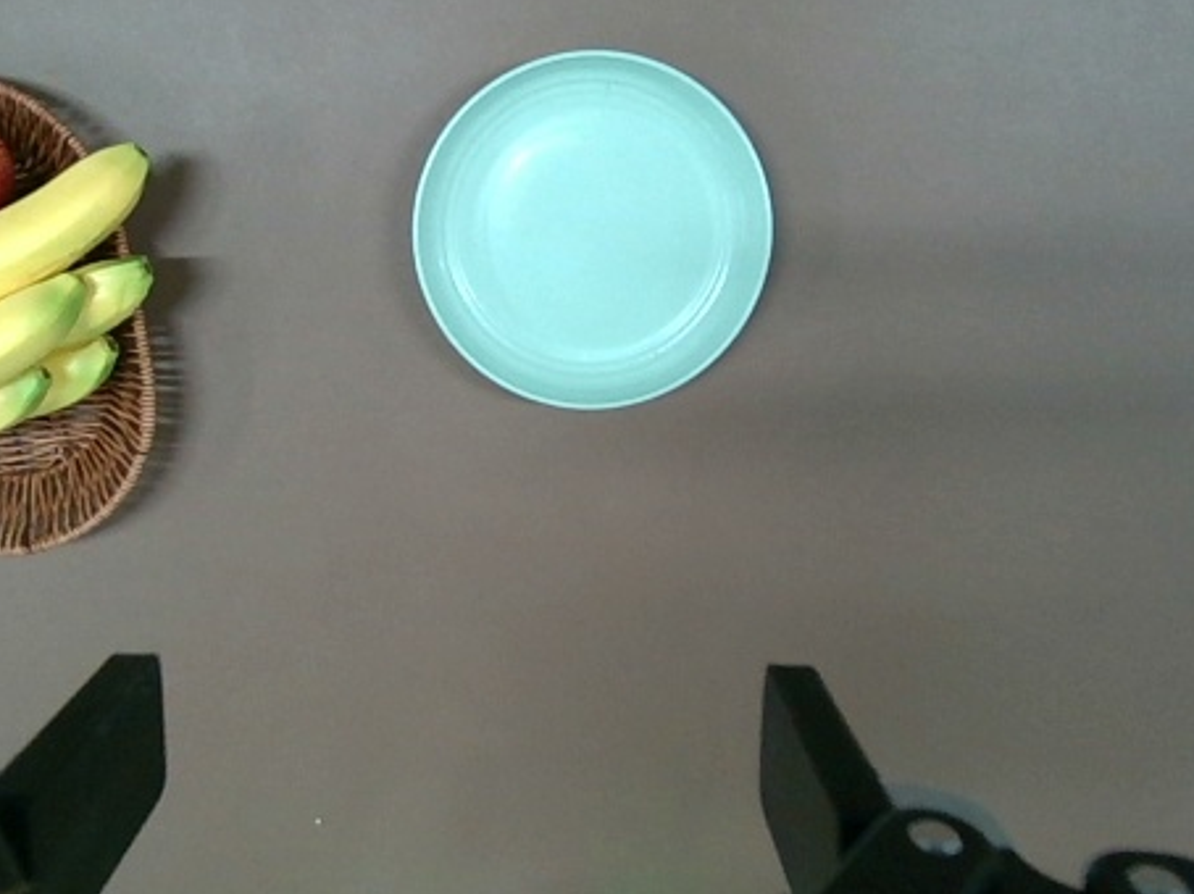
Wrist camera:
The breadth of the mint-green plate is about 19.8 cm.
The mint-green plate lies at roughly 57.9 cm from the camera.
